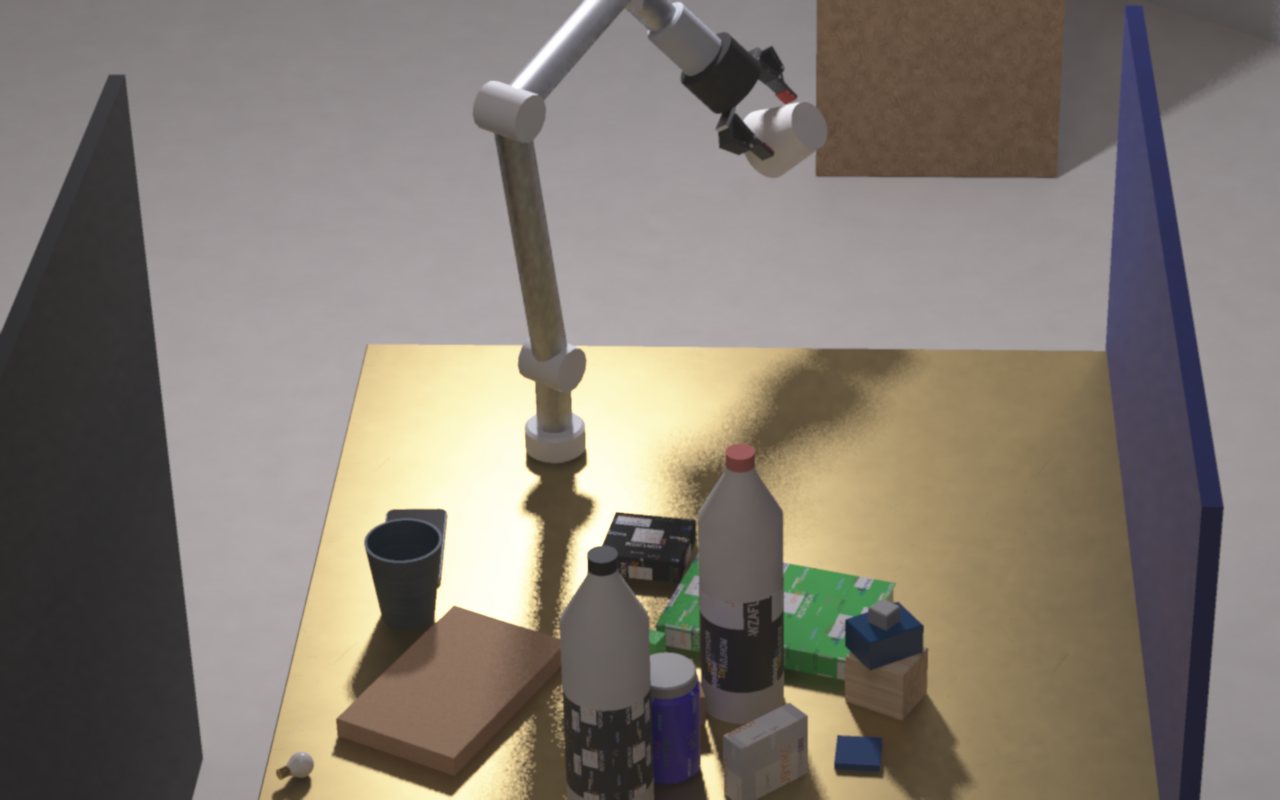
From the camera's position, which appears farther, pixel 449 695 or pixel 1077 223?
pixel 1077 223

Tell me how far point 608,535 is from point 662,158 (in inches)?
91.50

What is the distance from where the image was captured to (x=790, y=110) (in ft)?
13.731

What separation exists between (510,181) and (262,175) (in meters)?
2.334

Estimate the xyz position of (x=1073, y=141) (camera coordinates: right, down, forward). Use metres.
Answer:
(0.775, -0.462, 6.091)

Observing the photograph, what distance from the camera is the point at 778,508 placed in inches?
136.82

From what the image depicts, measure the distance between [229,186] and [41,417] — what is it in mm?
2386

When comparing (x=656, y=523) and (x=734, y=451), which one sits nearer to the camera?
(x=734, y=451)

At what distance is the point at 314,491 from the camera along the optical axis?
5178 mm

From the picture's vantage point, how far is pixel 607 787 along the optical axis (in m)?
3.387

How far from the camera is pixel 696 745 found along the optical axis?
11.394ft

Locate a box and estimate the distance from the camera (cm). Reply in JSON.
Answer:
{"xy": [651, 545], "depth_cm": 380.4}

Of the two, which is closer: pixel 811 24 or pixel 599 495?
pixel 599 495

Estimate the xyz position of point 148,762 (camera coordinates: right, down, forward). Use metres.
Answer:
(-0.614, 0.453, 4.255)

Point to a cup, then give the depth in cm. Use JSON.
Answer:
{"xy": [405, 570], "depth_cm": 367.1}

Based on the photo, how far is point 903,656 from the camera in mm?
3555

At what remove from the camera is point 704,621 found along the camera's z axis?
3.528 m

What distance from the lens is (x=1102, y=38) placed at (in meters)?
6.443

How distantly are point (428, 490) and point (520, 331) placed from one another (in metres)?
1.624
